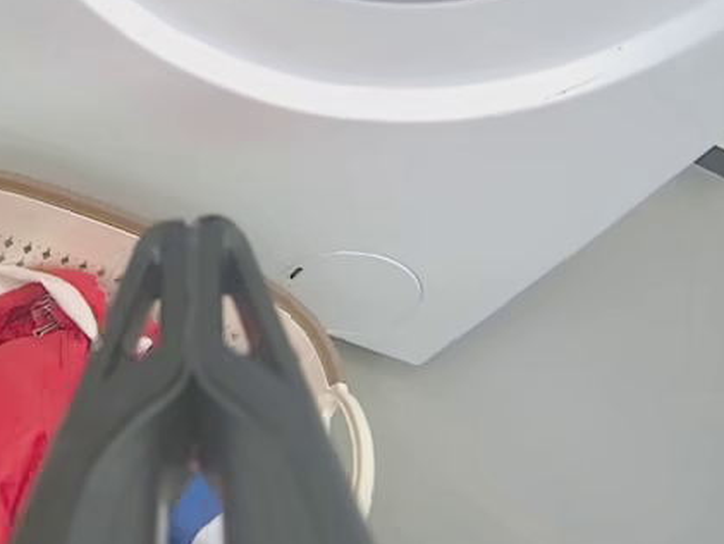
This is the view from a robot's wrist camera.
Measure how much further back the surface at (556, 210) is relative to the surface at (234, 68).
Answer: 9.7 cm.
Determine whether the surface at (355, 321) is positioned at a distance of less than 200 cm from the camera. (yes/no)
Answer: Yes.
farther from camera: the surface at (657, 365) or the surface at (527, 140)?
Answer: The surface at (657, 365).
